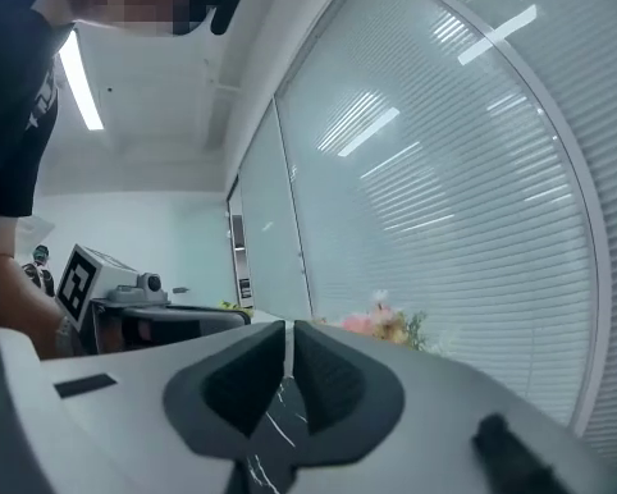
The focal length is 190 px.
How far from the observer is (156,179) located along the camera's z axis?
2479mm

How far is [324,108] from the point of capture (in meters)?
0.857

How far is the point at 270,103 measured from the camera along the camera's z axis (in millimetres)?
1283

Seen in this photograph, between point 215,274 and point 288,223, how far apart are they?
2.140 metres

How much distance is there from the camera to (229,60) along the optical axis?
1.591m

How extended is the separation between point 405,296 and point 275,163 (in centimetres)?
117.6

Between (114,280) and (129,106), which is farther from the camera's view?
(129,106)

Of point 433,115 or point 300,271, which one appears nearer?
point 433,115

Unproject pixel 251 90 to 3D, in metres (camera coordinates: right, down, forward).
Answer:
(-0.596, -1.728, 1.669)

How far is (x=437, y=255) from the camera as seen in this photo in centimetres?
54.3

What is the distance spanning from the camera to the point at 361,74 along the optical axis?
0.633 meters

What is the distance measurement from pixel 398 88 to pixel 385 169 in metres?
0.300

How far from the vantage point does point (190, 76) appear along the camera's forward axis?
159.0cm

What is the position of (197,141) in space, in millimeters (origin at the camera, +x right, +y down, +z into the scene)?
(-1938, -1853, 2768)

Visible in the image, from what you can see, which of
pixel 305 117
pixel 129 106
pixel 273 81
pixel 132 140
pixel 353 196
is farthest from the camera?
pixel 132 140

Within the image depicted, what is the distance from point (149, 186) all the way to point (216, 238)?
1.446m

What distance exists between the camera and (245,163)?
1970 millimetres

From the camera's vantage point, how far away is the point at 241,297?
275.7cm

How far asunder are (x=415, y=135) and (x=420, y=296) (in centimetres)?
52.2

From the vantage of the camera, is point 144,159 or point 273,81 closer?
point 273,81

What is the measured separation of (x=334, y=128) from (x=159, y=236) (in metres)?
2.887

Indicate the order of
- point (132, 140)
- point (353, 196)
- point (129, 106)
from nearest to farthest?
point (353, 196) < point (129, 106) < point (132, 140)

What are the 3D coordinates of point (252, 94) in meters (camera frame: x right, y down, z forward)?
(-0.569, -1.642, 1.646)
